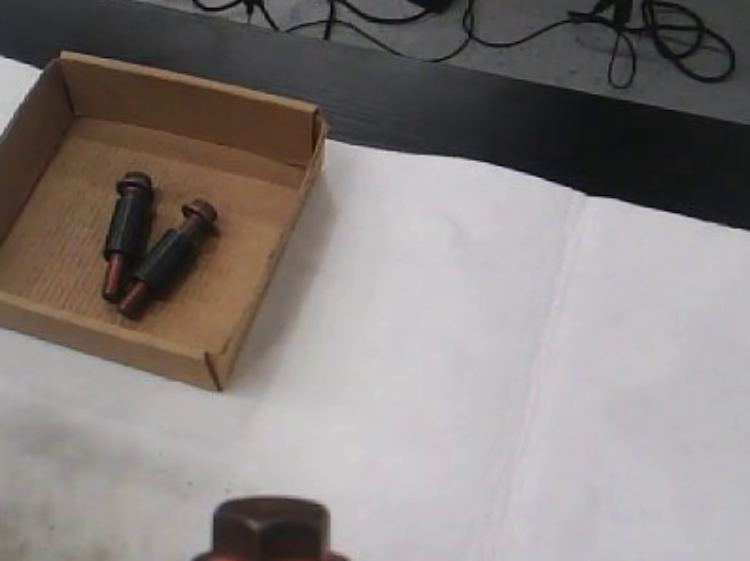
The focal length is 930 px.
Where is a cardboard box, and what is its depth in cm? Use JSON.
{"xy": [72, 322], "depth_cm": 43.6}
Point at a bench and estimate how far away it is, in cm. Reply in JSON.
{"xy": [573, 452], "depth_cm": 42.6}
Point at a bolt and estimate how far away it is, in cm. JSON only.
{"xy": [271, 546], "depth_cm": 11.2}
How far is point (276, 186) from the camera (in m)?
0.506
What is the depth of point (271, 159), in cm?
51.2
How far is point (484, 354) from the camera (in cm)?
45.1
